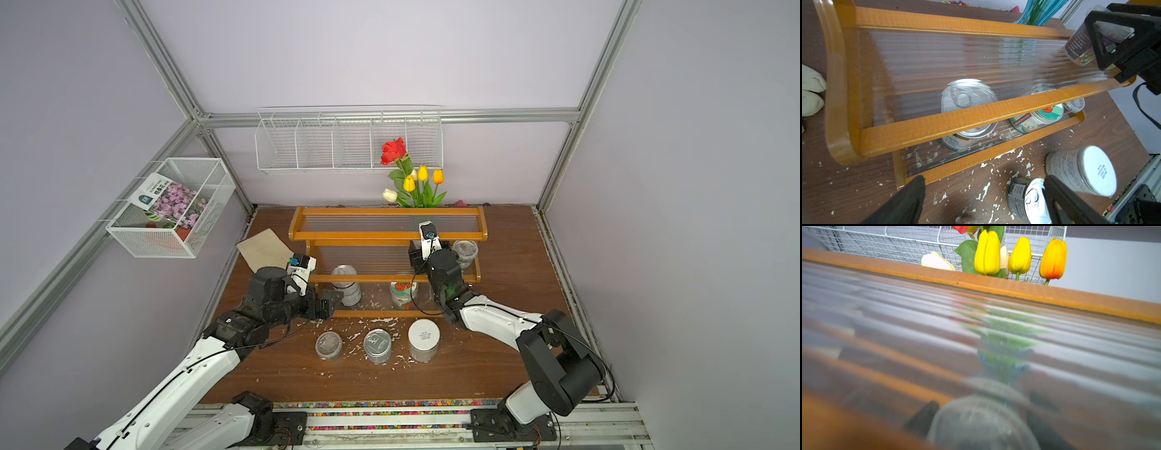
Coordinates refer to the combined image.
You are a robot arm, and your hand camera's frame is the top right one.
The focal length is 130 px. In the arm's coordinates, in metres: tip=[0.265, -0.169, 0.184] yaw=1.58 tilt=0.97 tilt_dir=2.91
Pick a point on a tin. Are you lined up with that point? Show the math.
Tin: pixel (971, 135)
Spot straight below the gripper: (953, 178)
Gap right in the picture ≈ -0.003 m
Gap up in the picture ≈ 0.043 m
Picture right, in the arm's axes = (cos(yaw), sin(yaw)) = (cos(1.58), sin(1.58)) = (-0.009, 1.000)
Picture up, in the arm's axes = (-sin(yaw), cos(yaw)) = (-1.000, -0.009)
Move = gap right × picture right + gap up × picture up = -0.003 × (-0.009, 1.000) + 0.043 × (-1.000, -0.009) = (-0.043, -0.003) m
Goal = tip + move = (0.265, -0.169) + (-0.043, -0.003) = (0.222, -0.172) m
Distance to move = √((-0.043)² + (-0.003)²) = 0.043 m
Lined up (within 0.02 m)? 0.043 ≥ 0.02, so no
